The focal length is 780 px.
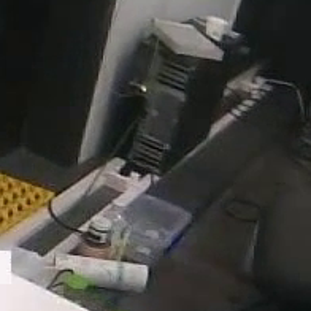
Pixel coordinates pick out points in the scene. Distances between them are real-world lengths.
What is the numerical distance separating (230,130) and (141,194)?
3.761 ft

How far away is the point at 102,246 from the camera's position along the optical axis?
2247mm

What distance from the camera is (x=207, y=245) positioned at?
2664 mm

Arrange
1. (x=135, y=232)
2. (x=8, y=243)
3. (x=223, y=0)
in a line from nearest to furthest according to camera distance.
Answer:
(x=8, y=243)
(x=135, y=232)
(x=223, y=0)

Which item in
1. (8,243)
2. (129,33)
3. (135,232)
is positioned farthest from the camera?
(129,33)

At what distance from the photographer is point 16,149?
109.51 inches

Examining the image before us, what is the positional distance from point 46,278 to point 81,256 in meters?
0.156

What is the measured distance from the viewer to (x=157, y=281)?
234.5cm

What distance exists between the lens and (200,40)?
9.855ft

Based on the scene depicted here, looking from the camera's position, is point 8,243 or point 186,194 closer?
point 8,243

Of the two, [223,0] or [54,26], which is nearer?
[54,26]

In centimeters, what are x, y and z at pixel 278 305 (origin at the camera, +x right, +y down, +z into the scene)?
(32.3, 39.5, 206.2)

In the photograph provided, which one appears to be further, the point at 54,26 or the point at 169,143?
the point at 169,143

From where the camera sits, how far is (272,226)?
191.1cm

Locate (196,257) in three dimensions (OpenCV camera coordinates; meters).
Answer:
(0.133, 0.337, 2.562)

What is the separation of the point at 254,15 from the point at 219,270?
2.274m

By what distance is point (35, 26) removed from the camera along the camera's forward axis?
2649 millimetres

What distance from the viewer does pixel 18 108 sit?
277.4 cm

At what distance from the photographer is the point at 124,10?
2657 millimetres

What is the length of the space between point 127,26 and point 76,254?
36.88 inches

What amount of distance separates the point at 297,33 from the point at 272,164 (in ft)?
4.047

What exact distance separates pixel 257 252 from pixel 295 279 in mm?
121

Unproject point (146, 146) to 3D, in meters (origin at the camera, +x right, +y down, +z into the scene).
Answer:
(-0.034, -0.033, 2.992)
